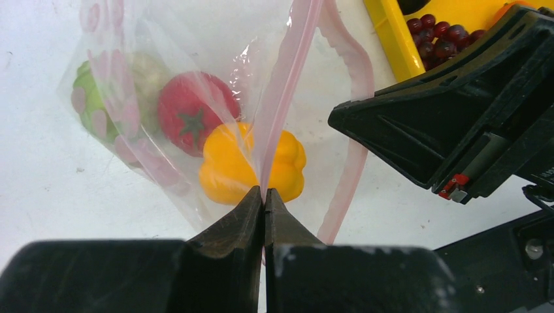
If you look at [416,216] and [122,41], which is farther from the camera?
[416,216]

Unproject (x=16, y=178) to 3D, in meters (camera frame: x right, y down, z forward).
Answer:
(-0.301, 0.022, 0.324)

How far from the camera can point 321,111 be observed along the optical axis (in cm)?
38.1

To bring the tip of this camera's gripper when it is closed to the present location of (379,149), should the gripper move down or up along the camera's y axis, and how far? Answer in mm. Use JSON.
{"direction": "up", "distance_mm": 24}

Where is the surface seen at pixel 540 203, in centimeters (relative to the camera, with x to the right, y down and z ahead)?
(16.5, 2.7, 17.4)

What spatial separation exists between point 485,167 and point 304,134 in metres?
0.240

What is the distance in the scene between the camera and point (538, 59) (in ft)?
0.393

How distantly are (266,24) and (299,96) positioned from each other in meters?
0.103

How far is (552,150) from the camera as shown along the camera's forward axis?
0.135m

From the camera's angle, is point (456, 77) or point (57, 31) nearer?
point (456, 77)

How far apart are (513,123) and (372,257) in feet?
0.502

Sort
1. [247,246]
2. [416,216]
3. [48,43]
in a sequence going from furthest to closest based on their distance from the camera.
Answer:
[416,216] → [48,43] → [247,246]

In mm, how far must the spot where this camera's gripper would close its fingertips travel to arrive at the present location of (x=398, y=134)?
93

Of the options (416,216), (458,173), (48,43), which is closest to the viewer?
(458,173)

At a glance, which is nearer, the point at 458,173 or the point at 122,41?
the point at 458,173

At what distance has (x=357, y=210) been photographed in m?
0.388

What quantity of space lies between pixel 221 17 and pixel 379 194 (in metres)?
0.317

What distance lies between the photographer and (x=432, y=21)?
360mm

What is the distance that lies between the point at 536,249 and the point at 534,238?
0.016 metres

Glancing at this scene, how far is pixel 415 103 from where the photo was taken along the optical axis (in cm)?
16.4

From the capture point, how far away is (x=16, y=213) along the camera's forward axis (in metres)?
0.324

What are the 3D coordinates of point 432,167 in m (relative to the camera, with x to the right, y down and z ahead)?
(0.097, 0.004, 0.174)

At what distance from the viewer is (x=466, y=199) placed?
161 millimetres

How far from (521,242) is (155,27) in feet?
1.965

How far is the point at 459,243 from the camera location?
0.412 meters

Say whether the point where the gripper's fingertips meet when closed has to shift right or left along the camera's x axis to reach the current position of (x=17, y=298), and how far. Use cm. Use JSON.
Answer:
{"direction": "left", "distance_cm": 2.2}

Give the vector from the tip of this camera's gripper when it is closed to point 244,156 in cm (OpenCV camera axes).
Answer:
(-1.8, -1.9, 6.3)
